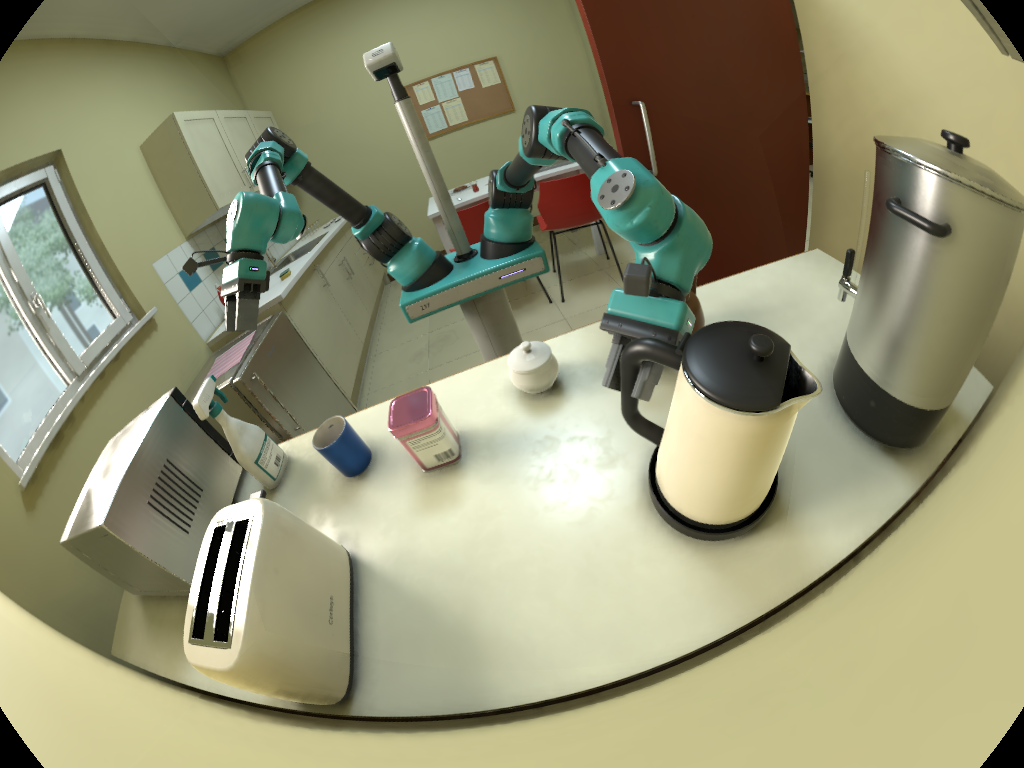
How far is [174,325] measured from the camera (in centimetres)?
130.7

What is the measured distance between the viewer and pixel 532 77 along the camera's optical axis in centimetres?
261.0

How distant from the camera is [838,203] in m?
1.07

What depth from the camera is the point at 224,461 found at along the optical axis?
27.06 inches

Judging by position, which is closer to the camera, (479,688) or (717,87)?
(479,688)

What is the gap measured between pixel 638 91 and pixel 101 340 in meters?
2.36

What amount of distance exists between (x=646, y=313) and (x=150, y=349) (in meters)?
2.01

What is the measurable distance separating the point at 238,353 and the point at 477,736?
1.69 m

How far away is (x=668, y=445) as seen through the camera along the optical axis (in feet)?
1.20

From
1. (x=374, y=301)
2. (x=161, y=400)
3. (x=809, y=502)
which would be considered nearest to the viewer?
(x=809, y=502)

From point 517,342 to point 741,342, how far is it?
3.582ft

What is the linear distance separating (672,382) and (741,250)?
1.27 metres

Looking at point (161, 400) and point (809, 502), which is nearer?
point (809, 502)

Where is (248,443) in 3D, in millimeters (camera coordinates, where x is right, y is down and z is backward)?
(-553, 125, -620)

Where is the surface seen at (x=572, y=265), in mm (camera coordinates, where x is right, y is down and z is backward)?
(469, -919, -2704)

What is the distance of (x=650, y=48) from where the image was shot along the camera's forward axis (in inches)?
30.99

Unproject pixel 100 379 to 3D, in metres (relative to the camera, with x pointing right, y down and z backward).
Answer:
(-1.678, -0.018, -0.797)

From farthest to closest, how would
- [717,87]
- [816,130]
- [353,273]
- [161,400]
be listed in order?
[353,273], [816,130], [717,87], [161,400]

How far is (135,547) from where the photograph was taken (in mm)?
356

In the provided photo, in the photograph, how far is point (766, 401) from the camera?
0.24 meters

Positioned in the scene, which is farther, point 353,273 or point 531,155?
point 353,273

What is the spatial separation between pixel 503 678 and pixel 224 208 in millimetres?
2551

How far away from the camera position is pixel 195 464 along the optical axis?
23.25 inches
